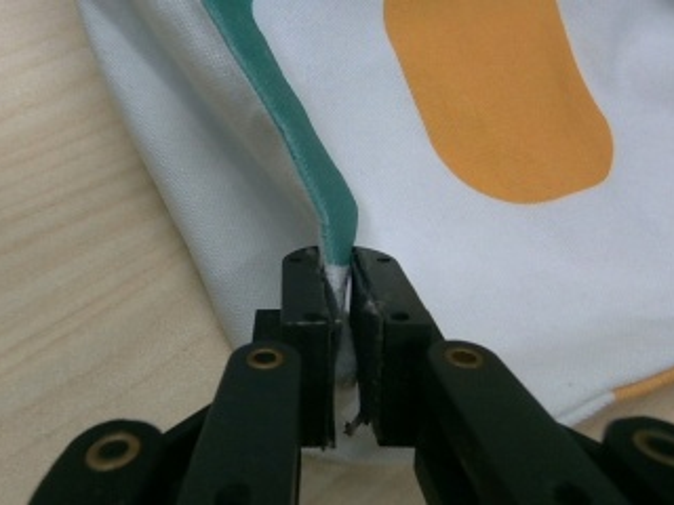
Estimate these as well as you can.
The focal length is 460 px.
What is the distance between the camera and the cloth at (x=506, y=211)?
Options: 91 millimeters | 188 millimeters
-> 188 millimeters
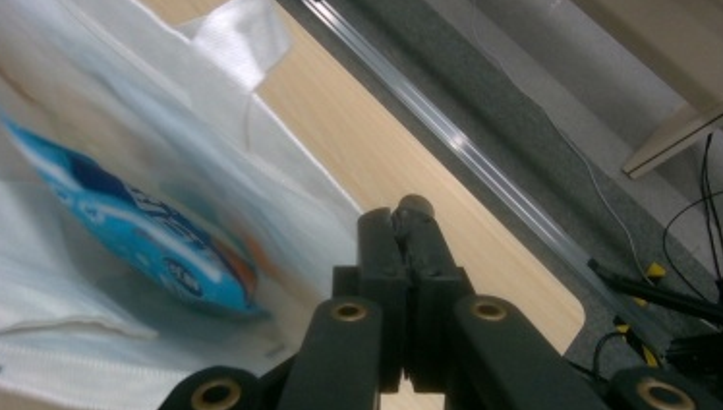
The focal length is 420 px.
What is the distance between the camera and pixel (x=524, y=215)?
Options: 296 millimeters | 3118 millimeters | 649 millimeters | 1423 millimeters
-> 1423 millimeters
